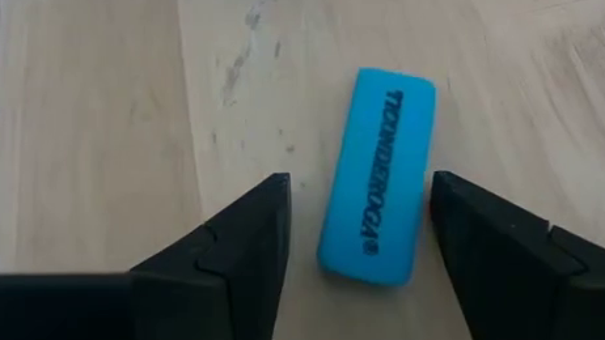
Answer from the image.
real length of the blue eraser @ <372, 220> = 5.2 cm.
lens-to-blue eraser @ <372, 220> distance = 9.7 cm.
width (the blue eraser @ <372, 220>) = 2.1 cm.
